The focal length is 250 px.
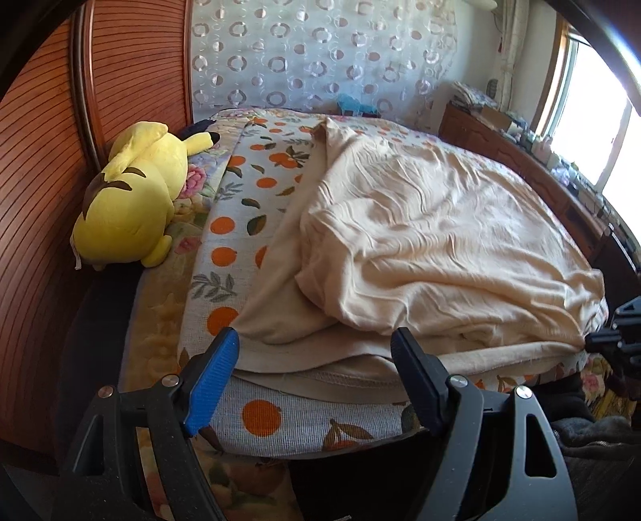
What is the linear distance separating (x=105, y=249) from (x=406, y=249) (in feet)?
1.549

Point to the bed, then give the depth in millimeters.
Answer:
(256, 416), 106 millimeters

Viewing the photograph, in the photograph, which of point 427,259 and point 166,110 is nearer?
point 427,259

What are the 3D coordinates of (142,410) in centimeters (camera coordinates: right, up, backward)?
(-5.6, -4.5, -5.6)

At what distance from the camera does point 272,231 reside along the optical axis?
187mm

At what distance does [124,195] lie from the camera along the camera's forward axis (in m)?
0.328

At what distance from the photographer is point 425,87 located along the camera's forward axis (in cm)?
151.2

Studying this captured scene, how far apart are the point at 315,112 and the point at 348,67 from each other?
49.8 centimetres

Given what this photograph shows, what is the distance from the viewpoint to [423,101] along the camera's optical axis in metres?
1.625

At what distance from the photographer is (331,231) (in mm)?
141

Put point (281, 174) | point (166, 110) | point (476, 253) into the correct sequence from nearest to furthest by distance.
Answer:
1. point (476, 253)
2. point (281, 174)
3. point (166, 110)

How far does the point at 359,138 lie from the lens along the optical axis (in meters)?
0.256

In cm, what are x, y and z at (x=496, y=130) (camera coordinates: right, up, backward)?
(132.1, 101.8, -122.9)

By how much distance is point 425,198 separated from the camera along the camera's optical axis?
211 millimetres

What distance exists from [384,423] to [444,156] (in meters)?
0.367

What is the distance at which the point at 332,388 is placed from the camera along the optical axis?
0.119 metres

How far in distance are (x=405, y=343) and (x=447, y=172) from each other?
0.291 m

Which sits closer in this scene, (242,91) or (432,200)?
(432,200)
